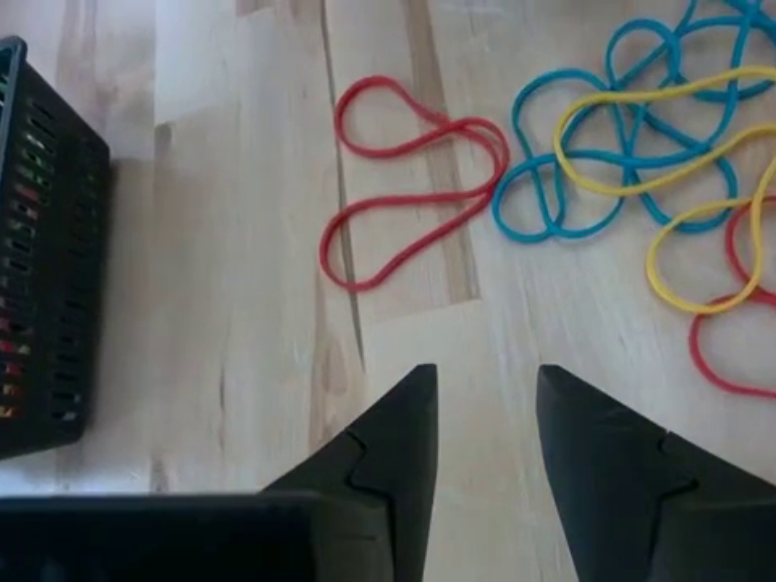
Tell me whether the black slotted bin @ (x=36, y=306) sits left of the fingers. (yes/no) yes
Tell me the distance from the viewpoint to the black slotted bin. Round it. 0.18 metres.
